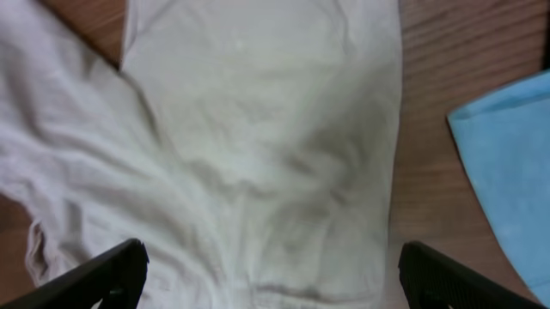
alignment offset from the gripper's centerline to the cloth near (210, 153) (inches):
left 3; down 2
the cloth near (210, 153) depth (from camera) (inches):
12
